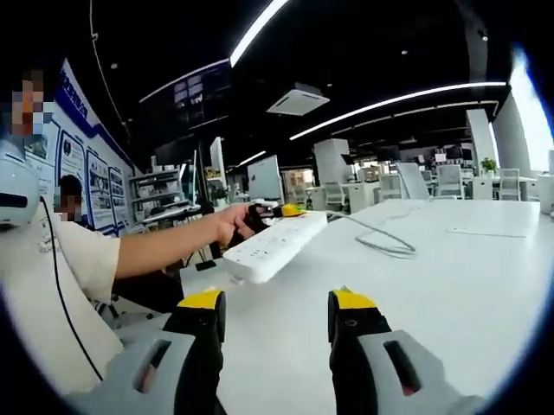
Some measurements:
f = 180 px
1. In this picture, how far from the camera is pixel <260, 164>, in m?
2.786
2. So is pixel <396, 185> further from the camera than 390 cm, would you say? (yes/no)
No
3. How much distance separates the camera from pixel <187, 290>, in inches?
12.0
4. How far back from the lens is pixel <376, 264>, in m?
0.303
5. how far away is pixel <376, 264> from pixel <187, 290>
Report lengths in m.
0.373
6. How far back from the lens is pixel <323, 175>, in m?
5.966
